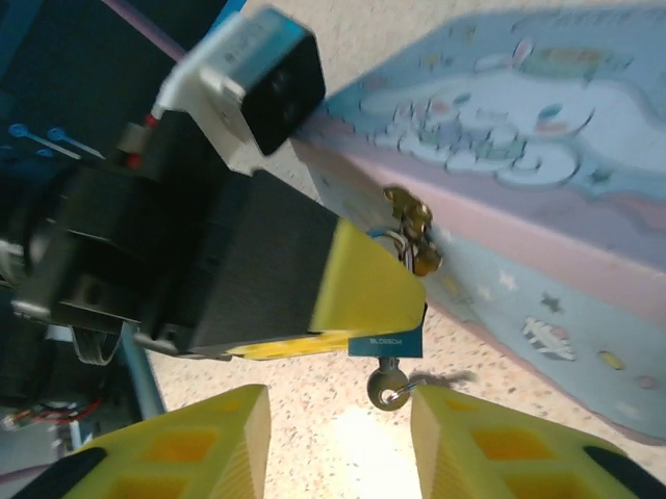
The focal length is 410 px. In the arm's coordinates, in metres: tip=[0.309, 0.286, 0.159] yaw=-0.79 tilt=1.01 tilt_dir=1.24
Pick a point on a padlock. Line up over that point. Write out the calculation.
Padlock: pixel (387, 340)
Going straight down, the gripper lands at: (512, 416)
Offset right in the image ≈ -0.006 m
Offset up in the image ≈ 0.021 m
Image right, in the arm's axes = (cos(yaw), sin(yaw)) = (cos(-0.79), sin(-0.79)) = (0.704, -0.710)
Image up, in the arm's axes = (-sin(yaw), cos(yaw)) = (0.710, 0.704)
Move = offset right * image right + offset up * image up = -0.006 * (0.704, -0.710) + 0.021 * (0.710, 0.704) = (0.011, 0.019) m
Goal = tip + move = (0.309, 0.286) + (0.011, 0.019) = (0.320, 0.305) m
Distance to move = sqrt(0.011^2 + 0.019^2) = 0.022 m
Lined up before the move (within 0.02 m)? 0.022 >= 0.02, so no
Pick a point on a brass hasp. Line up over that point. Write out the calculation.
Brass hasp: pixel (408, 213)
Going straight down, the gripper lands at: (512, 416)
Offset right in the image ≈ 0.008 m, ignoring height (the point only appears left of the landing spot because of the viewpoint)
Offset up in the image ≈ 0.059 m
Image right, in the arm's axes = (cos(yaw), sin(yaw)) = (cos(-0.79), sin(-0.79)) = (0.704, -0.710)
Image up, in the arm's axes = (-sin(yaw), cos(yaw)) = (0.710, 0.704)
Move = offset right * image right + offset up * image up = 0.008 * (0.704, -0.710) + 0.059 * (0.710, 0.704) = (0.048, 0.036) m
Goal = tip + move = (0.309, 0.286) + (0.048, 0.036) = (0.357, 0.322) m
Distance to move = sqrt(0.048^2 + 0.036^2) = 0.060 m
Lined up before the move (within 0.02 m)? 0.060 >= 0.02, so no
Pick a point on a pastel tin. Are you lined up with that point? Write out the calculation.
Pastel tin: pixel (541, 209)
Going straight down, the gripper lands at: (512, 416)
Offset right in the image ≈ 0.049 m
Offset up in the image ≈ 0.042 m
Image right, in the arm's axes = (cos(yaw), sin(yaw)) = (cos(-0.79), sin(-0.79)) = (0.704, -0.710)
Image up, in the arm's axes = (-sin(yaw), cos(yaw)) = (0.710, 0.704)
Move = offset right * image right + offset up * image up = 0.049 * (0.704, -0.710) + 0.042 * (0.710, 0.704) = (0.064, -0.005) m
Goal = tip + move = (0.309, 0.286) + (0.064, -0.005) = (0.373, 0.281) m
Distance to move = sqrt(0.064^2 + (-0.005)^2) = 0.064 m
Lined up (within 0.02 m)? 0.064 >= 0.02, so no
